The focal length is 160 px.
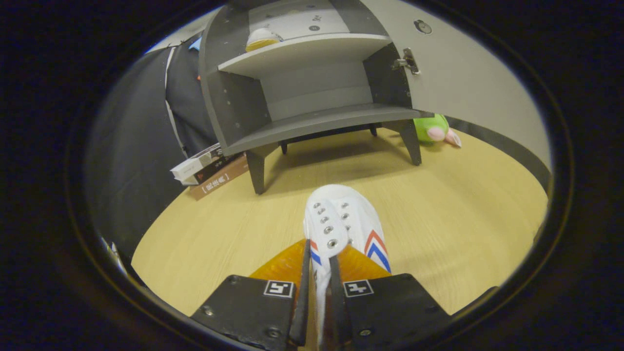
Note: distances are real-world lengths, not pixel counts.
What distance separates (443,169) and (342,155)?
0.254 metres

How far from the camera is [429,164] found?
0.289 m

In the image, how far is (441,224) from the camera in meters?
0.147

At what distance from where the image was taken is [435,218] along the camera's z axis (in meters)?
0.158

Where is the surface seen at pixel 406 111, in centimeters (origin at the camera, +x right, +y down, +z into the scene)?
(14.0, -12.6, 20.0)

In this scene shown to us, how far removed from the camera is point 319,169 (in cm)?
36.6

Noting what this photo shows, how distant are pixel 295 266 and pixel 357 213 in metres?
0.086

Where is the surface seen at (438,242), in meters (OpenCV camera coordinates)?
(0.134, 0.076, 0.125)

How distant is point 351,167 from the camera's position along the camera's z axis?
1.121 feet

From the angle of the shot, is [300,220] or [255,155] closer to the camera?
[300,220]

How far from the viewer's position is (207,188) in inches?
15.01

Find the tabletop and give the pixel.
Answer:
(463,209)

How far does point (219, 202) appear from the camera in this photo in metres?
0.328

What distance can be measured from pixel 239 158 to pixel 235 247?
1.191 ft

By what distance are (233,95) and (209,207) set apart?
293 mm

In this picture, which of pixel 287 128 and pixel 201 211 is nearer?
pixel 287 128

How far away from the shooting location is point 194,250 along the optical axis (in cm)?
17.9

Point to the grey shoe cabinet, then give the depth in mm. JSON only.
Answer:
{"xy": [312, 122], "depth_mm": 237}

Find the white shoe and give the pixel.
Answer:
(343, 224)

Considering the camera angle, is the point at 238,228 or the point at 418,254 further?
the point at 238,228
